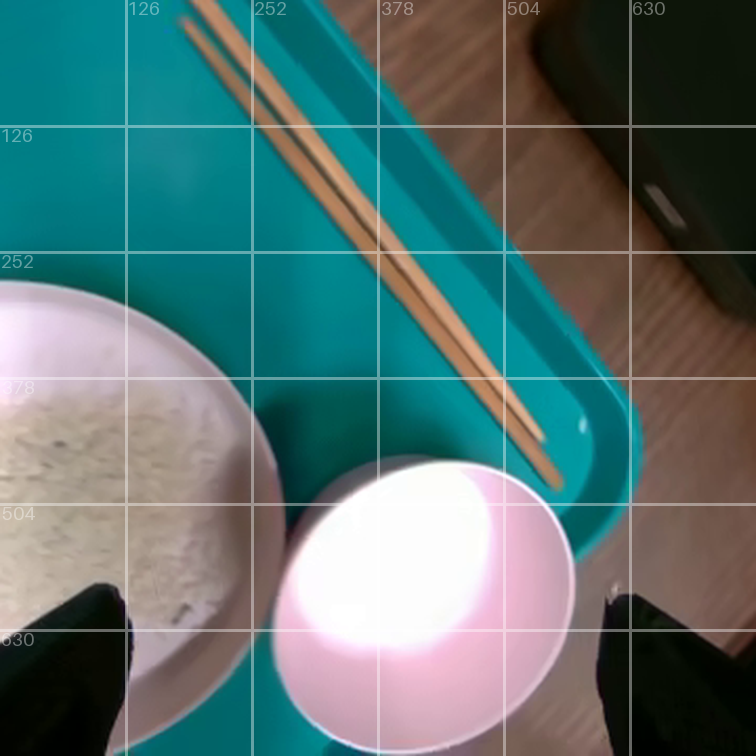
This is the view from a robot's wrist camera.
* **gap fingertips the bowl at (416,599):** 20.8 cm
